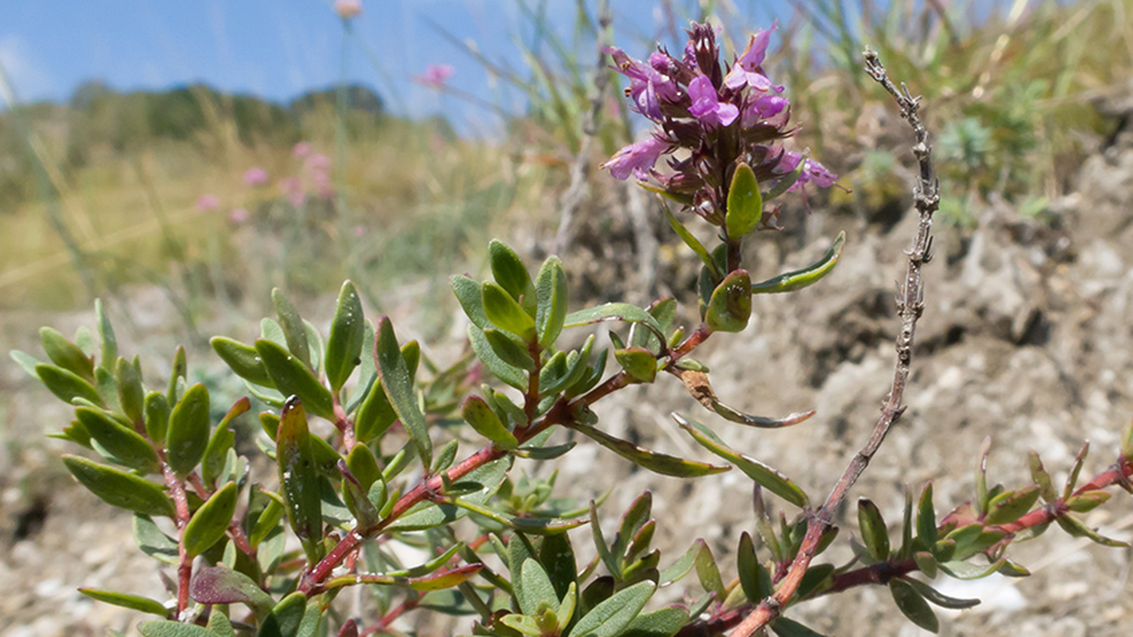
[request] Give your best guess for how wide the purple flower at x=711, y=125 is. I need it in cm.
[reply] 2 cm
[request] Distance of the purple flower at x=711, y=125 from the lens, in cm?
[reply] 9 cm
